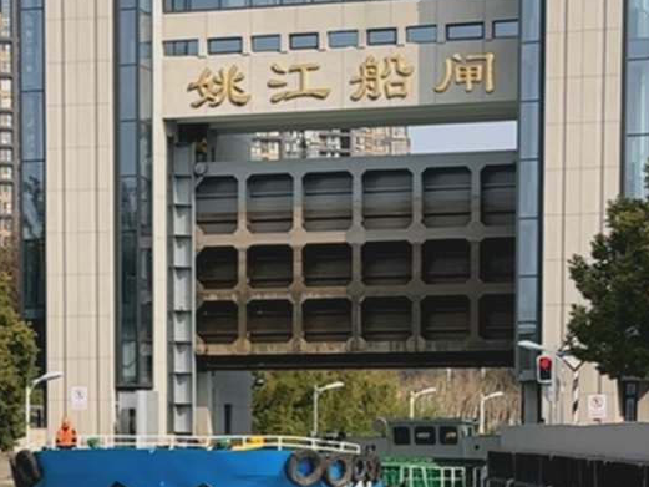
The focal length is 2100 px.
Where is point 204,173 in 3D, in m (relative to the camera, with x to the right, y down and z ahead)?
(-3.96, -2.32, 69.55)

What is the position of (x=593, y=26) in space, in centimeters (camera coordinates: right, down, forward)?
(776, -627, 6163)

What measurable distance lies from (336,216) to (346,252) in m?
1.25

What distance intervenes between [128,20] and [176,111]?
333 cm

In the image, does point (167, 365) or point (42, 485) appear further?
point (167, 365)

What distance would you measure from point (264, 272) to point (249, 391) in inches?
357

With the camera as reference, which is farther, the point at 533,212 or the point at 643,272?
the point at 533,212

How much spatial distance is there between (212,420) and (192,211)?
29.0ft

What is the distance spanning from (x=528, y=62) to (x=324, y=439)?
17209mm

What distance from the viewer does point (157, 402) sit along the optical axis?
65643mm

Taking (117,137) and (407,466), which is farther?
(117,137)

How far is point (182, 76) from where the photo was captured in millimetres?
66695

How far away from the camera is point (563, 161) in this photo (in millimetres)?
61765

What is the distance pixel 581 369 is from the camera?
60.8 m

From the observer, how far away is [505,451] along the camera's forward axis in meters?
56.3

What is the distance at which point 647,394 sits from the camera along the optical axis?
62.2m

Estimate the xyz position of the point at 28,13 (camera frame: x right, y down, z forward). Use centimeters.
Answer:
(-949, -740, 6680)

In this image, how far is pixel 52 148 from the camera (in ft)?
217

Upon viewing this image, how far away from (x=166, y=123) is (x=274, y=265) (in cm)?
636

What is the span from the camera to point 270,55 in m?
65.6

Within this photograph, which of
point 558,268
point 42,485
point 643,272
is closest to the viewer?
point 42,485

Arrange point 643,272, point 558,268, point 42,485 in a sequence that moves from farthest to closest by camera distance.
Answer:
point 558,268, point 643,272, point 42,485

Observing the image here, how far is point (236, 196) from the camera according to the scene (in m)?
69.4
